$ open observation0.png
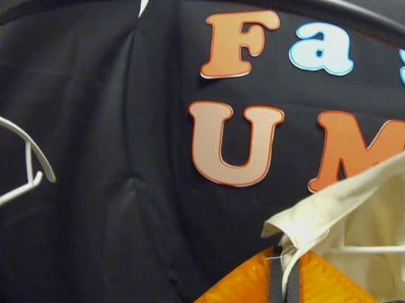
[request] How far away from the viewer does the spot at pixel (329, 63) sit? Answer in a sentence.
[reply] The distance from the camera to the spot at pixel (329, 63) is 0.49 meters.
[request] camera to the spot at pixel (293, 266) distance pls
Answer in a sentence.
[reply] The scene depth at the spot at pixel (293, 266) is 0.10 meters.
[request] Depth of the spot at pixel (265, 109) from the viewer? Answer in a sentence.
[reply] Measured from the camera, the spot at pixel (265, 109) is 0.54 meters away.
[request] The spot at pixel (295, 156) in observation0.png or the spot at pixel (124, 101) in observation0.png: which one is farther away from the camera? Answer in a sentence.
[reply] In terms of distance to the camera, between the spot at pixel (295, 156) in observation0.png and the spot at pixel (124, 101) in observation0.png the larger belongs to the spot at pixel (124, 101) in observation0.png.
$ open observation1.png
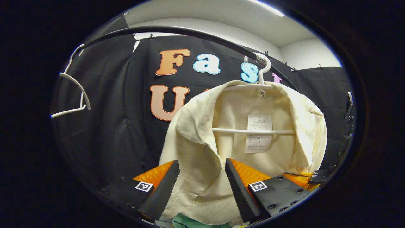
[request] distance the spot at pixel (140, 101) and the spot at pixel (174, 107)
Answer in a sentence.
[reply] The vector from the spot at pixel (140, 101) to the spot at pixel (174, 107) has a length of 0.26 meters.
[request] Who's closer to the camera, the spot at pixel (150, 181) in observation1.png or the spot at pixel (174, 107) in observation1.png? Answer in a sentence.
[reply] Of the spot at pixel (150, 181) in observation1.png and the spot at pixel (174, 107) in observation1.png, the lower depth value goes to the spot at pixel (150, 181) in observation1.png.
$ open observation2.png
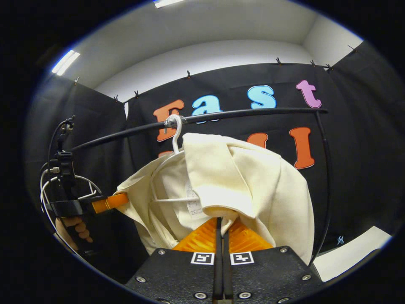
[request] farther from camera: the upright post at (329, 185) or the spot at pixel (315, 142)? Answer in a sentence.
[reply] Checking the upright post at (329, 185) against the spot at pixel (315, 142), the farther from the camera turns out to be the spot at pixel (315, 142).
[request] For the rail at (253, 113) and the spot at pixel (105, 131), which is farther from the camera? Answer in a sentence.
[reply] Checking the rail at (253, 113) against the spot at pixel (105, 131), the farther from the camera turns out to be the spot at pixel (105, 131).
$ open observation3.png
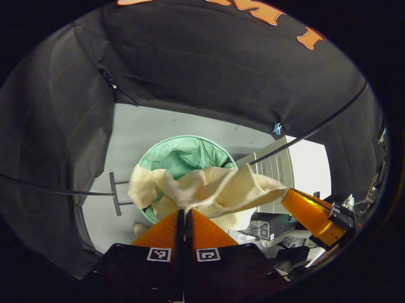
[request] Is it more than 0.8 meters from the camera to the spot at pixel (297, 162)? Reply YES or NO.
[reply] NO.
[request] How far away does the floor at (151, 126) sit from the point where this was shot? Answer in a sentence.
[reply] The distance between the lens and the floor at (151, 126) is 0.85 meters.
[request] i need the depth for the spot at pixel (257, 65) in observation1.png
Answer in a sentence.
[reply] Seen from the camera, the spot at pixel (257, 65) in observation1.png lies at a depth of 0.59 meters.
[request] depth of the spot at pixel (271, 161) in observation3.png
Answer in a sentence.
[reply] Relative to the camera, the spot at pixel (271, 161) in observation3.png sits at a depth of 0.66 meters.
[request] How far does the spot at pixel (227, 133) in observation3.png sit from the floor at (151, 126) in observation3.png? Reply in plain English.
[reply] Straight-line distance, the floor at (151, 126) in observation3.png to the spot at pixel (227, 133) in observation3.png: 0.58 meters.
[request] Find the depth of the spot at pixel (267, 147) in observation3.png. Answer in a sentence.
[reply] Relative to the camera, the spot at pixel (267, 147) in observation3.png sits at a depth of 0.72 meters.
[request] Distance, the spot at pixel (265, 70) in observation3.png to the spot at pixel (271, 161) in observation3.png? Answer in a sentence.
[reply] The Euclidean distance from the spot at pixel (265, 70) in observation3.png to the spot at pixel (271, 161) in observation3.png measures 0.54 meters.
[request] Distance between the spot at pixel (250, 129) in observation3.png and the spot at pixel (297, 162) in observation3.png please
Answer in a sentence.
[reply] Going straight from the spot at pixel (250, 129) in observation3.png to the spot at pixel (297, 162) in observation3.png covers 0.69 meters.
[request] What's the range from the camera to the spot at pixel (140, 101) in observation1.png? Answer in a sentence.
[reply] The distance between the lens and the spot at pixel (140, 101) in observation1.png is 0.58 meters.
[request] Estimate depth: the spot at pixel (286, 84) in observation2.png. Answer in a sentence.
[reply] Looking through the camera, the spot at pixel (286, 84) in observation2.png is about 0.79 meters away.
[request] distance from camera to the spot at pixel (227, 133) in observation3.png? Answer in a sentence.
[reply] The spot at pixel (227, 133) in observation3.png has a depth from the camera of 1.07 meters.
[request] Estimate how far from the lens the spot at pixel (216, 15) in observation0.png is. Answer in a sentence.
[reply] The spot at pixel (216, 15) in observation0.png lies at roughly 0.58 meters from the camera.
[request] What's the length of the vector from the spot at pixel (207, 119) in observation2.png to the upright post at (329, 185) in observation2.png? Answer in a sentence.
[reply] The upright post at (329, 185) in observation2.png lies at a distance from the spot at pixel (207, 119) in observation2.png of about 0.42 meters.
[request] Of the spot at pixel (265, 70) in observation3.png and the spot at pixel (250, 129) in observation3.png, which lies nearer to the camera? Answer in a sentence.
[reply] Between the spot at pixel (265, 70) in observation3.png and the spot at pixel (250, 129) in observation3.png, the lens is nearest to the spot at pixel (265, 70) in observation3.png.
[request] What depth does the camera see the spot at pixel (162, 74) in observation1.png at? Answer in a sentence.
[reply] Looking through the camera, the spot at pixel (162, 74) in observation1.png is about 0.55 meters away.
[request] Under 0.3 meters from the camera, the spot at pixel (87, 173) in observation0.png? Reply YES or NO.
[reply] NO.
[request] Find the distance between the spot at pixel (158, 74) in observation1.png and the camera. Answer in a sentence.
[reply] The image puts the spot at pixel (158, 74) in observation1.png at a depth of 0.55 meters.
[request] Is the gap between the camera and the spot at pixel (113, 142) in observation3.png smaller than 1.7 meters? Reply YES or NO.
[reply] YES.
